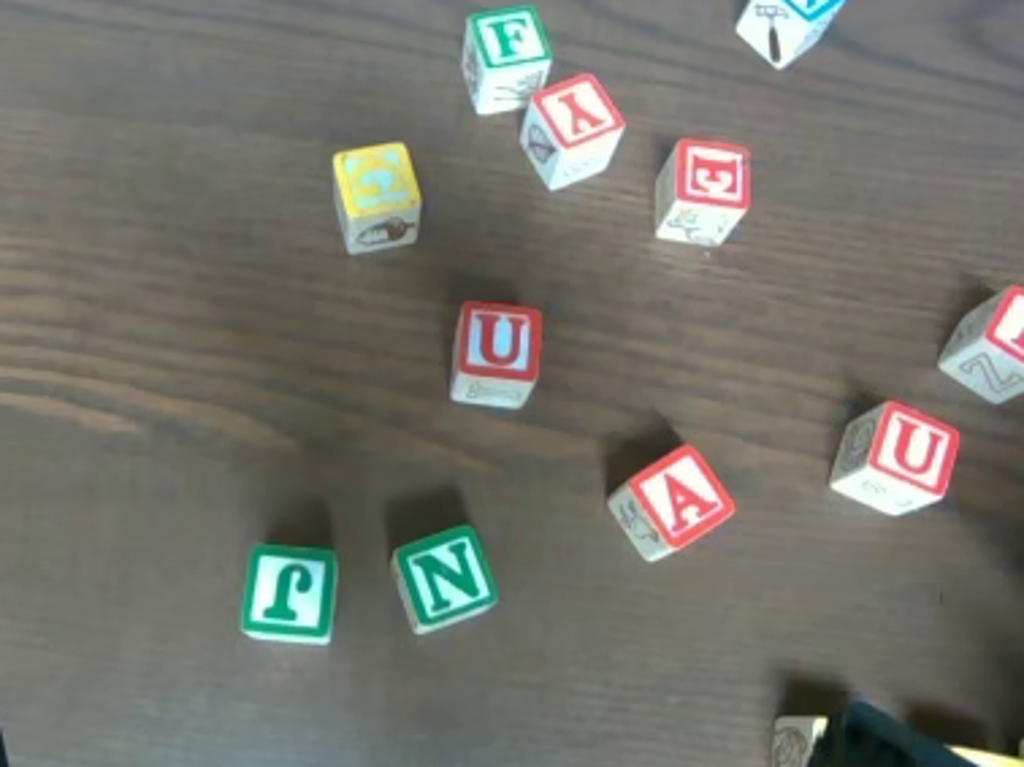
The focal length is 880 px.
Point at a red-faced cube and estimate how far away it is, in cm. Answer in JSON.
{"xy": [670, 505], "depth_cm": 31.7}
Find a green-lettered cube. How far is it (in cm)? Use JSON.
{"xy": [291, 578], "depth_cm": 30.2}
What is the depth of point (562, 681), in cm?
32.6
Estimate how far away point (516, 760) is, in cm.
31.8
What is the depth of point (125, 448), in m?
0.345
